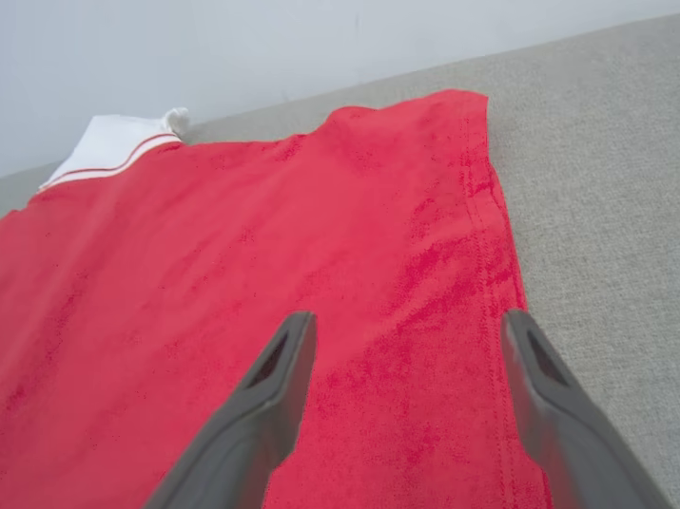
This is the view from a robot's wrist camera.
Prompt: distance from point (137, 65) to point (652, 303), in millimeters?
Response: That's roughly 625mm.

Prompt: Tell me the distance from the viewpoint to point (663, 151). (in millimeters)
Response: 258mm or so.

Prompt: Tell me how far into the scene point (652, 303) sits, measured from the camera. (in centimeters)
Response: The camera is 20.3cm from point (652, 303).

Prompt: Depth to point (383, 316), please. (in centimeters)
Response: Roughly 24.0cm from the viewpoint.

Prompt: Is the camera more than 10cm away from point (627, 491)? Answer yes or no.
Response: No

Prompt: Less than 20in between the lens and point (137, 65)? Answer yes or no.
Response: No

